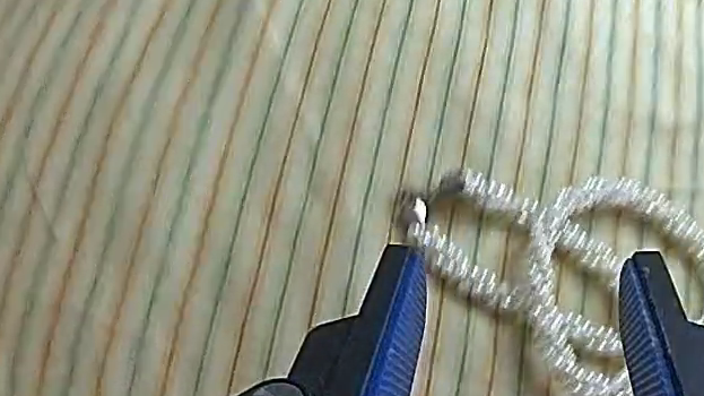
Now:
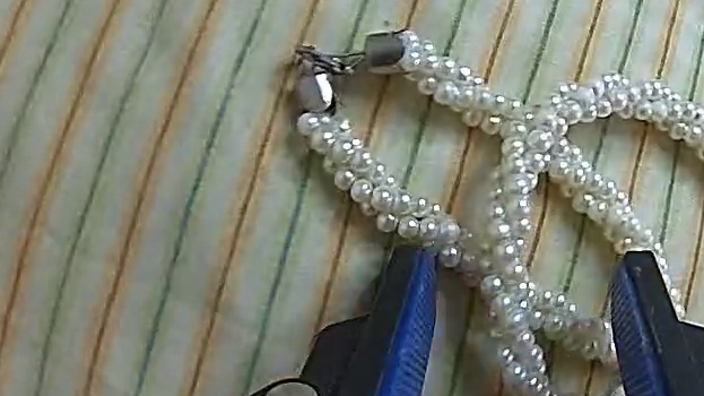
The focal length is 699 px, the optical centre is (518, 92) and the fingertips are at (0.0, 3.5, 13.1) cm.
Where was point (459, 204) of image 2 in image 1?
[508, 270]
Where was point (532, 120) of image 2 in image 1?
[547, 212]
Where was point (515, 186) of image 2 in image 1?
[542, 253]
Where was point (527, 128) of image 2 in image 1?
[545, 217]
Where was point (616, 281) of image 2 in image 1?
[624, 291]
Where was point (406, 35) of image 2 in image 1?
[464, 173]
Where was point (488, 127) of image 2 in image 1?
[521, 221]
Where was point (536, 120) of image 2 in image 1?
[549, 212]
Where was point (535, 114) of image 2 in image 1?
[548, 208]
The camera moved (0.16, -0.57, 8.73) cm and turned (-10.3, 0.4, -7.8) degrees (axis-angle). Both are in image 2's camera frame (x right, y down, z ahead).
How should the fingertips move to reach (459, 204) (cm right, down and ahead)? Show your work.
Same point in image 1: (508, 270)
Lens distortion: small
Corrected for the turn = (508, 270) rotated by (10.3, -0.4, 7.8) degrees = (488, 138)
Parallax in y = 138 − 204 = -66 px
Pixels from centre = 138 − 92 = 46 px
Depth = (focal length × move down − pixels from centre × move ahead) ÷ parallax = (699 × (-0.57) − 46 × 8.73) ÷ (-66) = (-398.43 − 401.58) ÷ (-66) = -800.01 ÷ (-66) = 12.1 cm
Right of the camera = (x − centre x) × depth ÷ focal length = (459 − 518) × 12.1 ÷ 699 = -1.0 cm
Down from the camera = (y − centre y) × depth ÷ focal length = (204 − 92) × 12.1 ÷ 699 = 1.9 cm
From the fingertips = (right, down, depth) − fingertips = (-1.0, 1.9, 12.1) − (0.0, 3.5, 13.1) = (-1.0, -1.6, -1.0) cm
Is that point where the fingertips would close? maybe
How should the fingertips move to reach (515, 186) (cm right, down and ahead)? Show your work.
Same point in image 1: (542, 253)
Lens distortion: small
Corrected for the turn = (542, 253) rotated by (10.3, -0.4, 7.8) degrees = (523, 126)
Parallax in y = 126 − 186 = -60 px
Pixels from centre = 126 − 92 = 34 px
Depth = (focal length × move down − pixels from centre × move ahead) ÷ parallax = (699 × (-0.57) − 34 × 8.73) ÷ (-60) = (-398.43 − 296.82) ÷ (-60) = -695.25 ÷ (-60) = 11.6 cm
Right of the camera = (x − centre x) × depth ÷ focal length = (515 − 518) × 11.6 ÷ 699 = 0.0 cm
Down from the camera = (y − centre y) × depth ÷ focal length = (186 − 92) × 11.6 ÷ 699 = 1.6 cm
From the fingertips = (right, down, depth) − fingertips = (0.0, 1.6, 11.6) − (0.0, 3.5, 13.1) = (0.0, -1.9, -1.5) cm
Is that point where the fingertips would close? no
